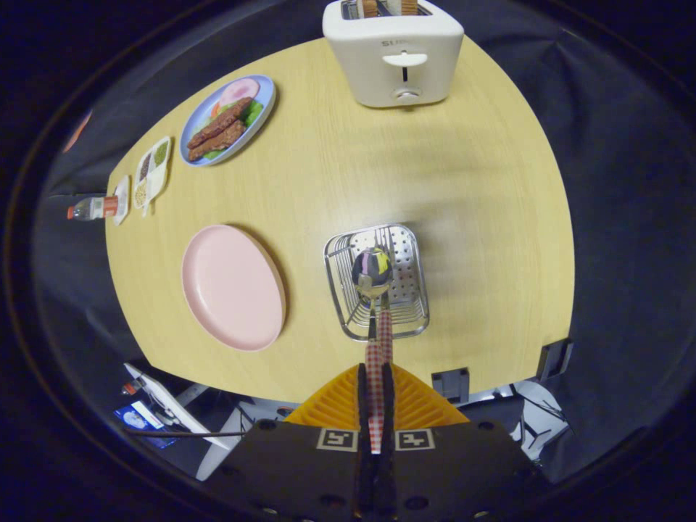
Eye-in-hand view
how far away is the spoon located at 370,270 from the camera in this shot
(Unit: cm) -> Looks like 19.0 centimetres.
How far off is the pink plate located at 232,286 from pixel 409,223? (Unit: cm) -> It comes to 28.1 centimetres.
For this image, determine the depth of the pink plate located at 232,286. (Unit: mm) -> Estimated at 333 millimetres.
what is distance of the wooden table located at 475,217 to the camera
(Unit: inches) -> Around 9.9 inches.
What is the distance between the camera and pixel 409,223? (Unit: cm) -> I'd estimate 27.0 centimetres.
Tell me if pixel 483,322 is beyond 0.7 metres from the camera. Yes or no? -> No.
